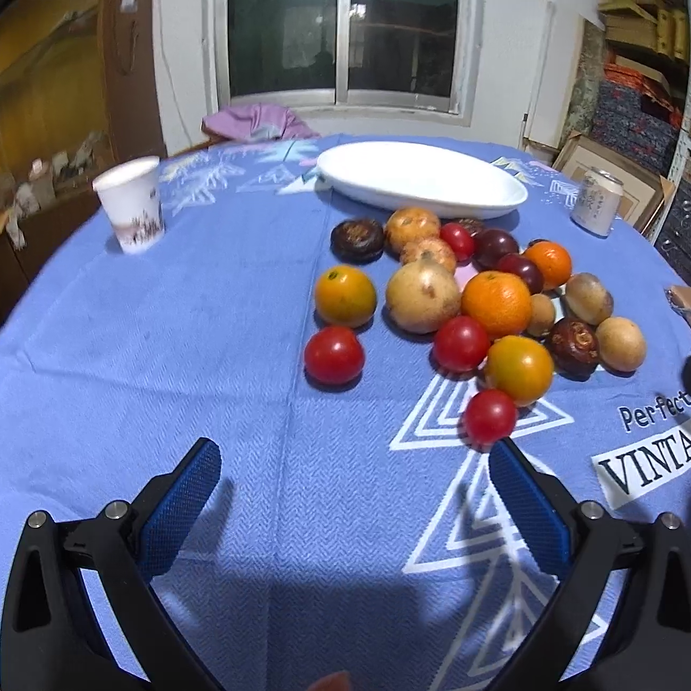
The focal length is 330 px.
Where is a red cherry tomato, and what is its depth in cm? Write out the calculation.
Pixel: (333, 356)
Edges: (307, 372), (359, 341)
Size in the image = sqrt((359 - 307)^2 + (372 - 341)^2) = 61 px
Real size ≈ 3.0 cm
Distance = focal length * real size / size in the image = 330 * 3.0 / 61 = 16.2 cm
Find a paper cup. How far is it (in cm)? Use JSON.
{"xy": [126, 190], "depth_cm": 22.2}
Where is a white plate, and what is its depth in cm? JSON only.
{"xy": [392, 176], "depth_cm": 39.0}
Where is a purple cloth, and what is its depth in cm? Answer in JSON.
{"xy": [259, 120], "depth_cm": 89.9}
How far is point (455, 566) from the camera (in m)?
0.110
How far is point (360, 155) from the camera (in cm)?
40.4
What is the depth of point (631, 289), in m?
0.263
